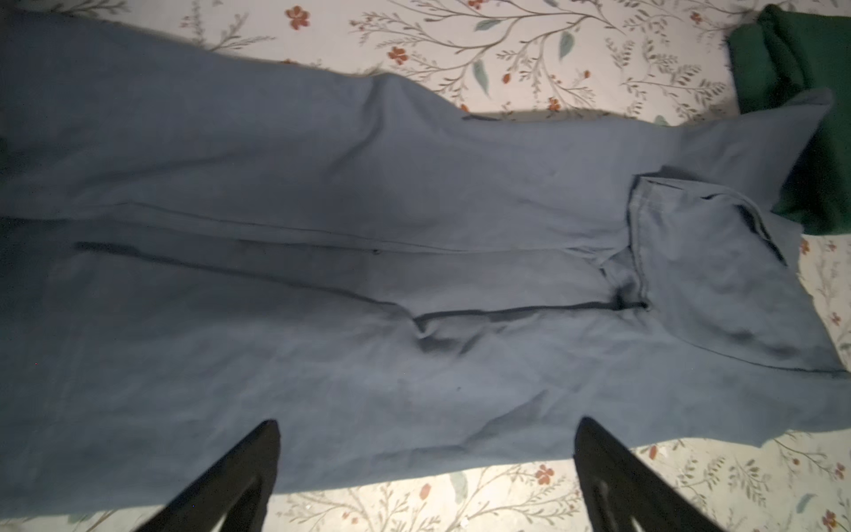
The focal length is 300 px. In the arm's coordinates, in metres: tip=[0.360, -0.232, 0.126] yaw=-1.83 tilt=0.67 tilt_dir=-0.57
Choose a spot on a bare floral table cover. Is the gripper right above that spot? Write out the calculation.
Bare floral table cover: at (536, 60)
Spot straight below the gripper: (383, 377)
Offset right in the picture ≈ 0.128 m
Offset up in the picture ≈ 0.245 m
Picture right, in the arm's axes = (cos(yaw), sin(yaw)) = (cos(-1.83), sin(-1.83)) = (-0.256, -0.967)
Picture up, in the arm's axes = (-sin(yaw), cos(yaw)) = (0.967, -0.256)
Move = offset right * picture right + offset up * picture up = 0.128 * (-0.256, -0.967) + 0.245 * (0.967, -0.256) = (0.204, -0.186) m
New position = tip + move = (0.360, -0.232) + (0.204, -0.186) = (0.564, -0.418) m
Length of the move = sqrt(0.204^2 + (-0.186)^2) = 0.276 m
Lined up (within 0.02 m)? 0.276 >= 0.02, so no
